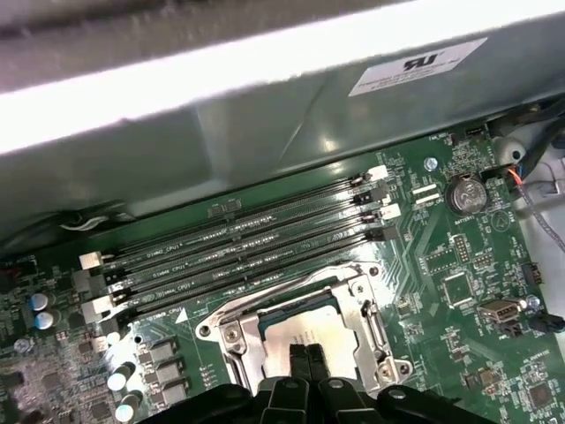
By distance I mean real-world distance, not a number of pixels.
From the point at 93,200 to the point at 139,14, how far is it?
0.395 ft

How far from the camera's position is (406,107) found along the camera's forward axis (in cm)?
12.3

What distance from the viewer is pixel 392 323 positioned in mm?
190

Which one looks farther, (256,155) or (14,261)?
(14,261)

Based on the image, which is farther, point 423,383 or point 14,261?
point 423,383

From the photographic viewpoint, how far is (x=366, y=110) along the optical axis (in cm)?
11.2

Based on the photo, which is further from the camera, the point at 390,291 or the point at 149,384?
the point at 390,291

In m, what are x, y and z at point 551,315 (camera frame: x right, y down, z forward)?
(0.155, 0.057, 0.198)

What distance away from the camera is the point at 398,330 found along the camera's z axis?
0.626 feet

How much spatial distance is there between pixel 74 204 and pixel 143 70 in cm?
12.0

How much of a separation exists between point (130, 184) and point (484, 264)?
192 millimetres

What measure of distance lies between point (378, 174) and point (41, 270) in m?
0.172

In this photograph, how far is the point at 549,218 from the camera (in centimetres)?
22.4

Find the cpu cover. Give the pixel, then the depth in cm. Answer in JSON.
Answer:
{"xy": [365, 305], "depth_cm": 18.2}

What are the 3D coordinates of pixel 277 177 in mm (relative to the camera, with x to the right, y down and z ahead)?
(-2, -21, 188)

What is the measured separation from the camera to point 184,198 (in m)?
0.175

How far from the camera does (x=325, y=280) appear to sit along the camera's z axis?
0.184 metres

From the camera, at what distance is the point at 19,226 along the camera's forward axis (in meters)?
0.125
